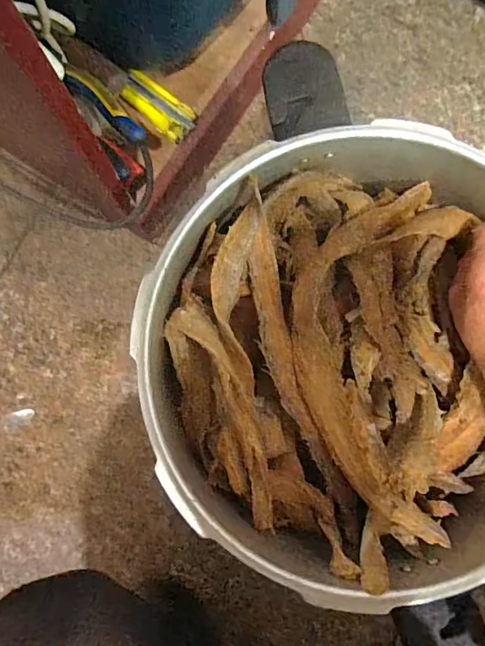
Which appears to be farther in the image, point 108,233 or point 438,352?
point 108,233

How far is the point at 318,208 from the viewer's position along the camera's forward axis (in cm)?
42.1

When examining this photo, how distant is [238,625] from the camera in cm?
51.7

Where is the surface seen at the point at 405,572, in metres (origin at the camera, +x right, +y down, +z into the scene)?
(0.119, 0.182, 0.341)

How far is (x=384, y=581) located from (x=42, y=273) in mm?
472

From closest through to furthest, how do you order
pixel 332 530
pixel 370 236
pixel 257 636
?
pixel 332 530 → pixel 370 236 → pixel 257 636

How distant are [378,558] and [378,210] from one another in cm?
27.4

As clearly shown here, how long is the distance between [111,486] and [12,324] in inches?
8.73

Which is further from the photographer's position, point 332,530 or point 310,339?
point 310,339

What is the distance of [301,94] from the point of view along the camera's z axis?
35.3 centimetres

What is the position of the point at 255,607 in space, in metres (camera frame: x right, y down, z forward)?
(0.014, 0.323, 0.529)

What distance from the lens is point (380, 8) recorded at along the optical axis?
588 millimetres

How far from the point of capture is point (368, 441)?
34.1 cm

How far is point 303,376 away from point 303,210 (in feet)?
0.50

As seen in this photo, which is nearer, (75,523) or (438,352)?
(438,352)

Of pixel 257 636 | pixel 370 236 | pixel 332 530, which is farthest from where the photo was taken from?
pixel 257 636

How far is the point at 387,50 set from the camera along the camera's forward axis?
58.5 cm

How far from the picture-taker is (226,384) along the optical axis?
14.48 inches

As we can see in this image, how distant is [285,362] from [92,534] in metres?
0.32

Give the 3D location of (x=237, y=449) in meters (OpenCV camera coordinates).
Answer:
(-0.004, 0.102, 0.377)

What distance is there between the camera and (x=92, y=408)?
0.55m

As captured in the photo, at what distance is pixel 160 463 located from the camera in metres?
0.31

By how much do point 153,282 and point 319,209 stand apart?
0.588 feet
